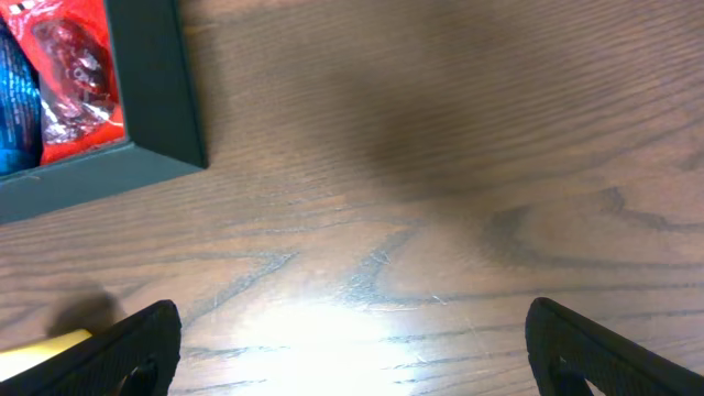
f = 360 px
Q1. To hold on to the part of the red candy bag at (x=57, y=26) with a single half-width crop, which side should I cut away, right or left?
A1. Right

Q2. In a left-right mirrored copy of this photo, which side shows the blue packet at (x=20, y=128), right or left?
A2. Right

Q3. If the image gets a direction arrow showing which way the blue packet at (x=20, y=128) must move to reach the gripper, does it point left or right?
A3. Right

